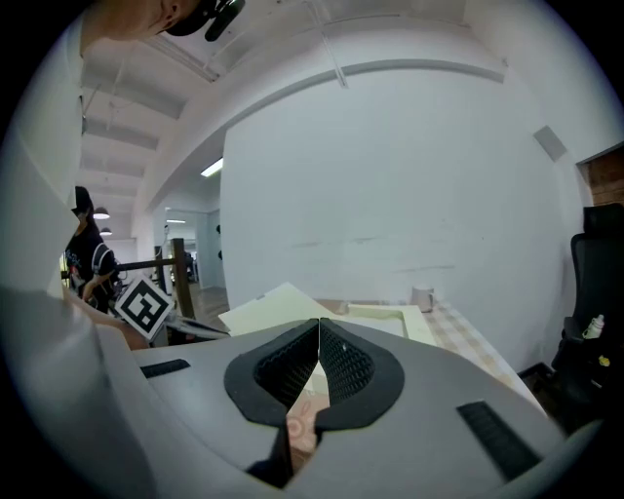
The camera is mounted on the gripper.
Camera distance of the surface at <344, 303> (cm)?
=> 64.9
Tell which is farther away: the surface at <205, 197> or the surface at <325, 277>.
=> surface at <205, 197>
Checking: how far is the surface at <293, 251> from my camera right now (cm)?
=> 77.8
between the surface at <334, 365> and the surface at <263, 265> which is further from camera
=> surface at <263, 265>
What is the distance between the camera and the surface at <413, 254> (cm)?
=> 57.3
